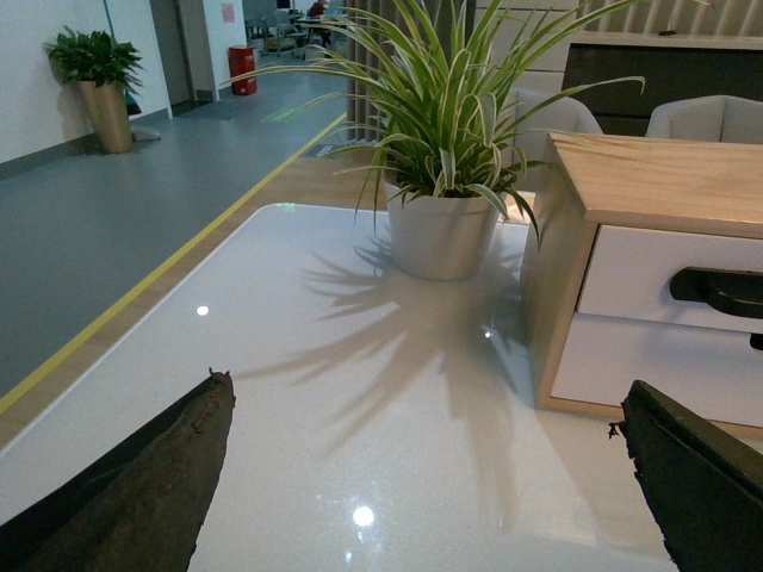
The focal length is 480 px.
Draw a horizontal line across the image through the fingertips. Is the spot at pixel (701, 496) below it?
yes
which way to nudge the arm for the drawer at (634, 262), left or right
right
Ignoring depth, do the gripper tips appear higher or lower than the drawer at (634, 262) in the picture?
lower
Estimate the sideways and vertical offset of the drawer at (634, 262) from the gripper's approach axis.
188 mm right, then 93 mm down
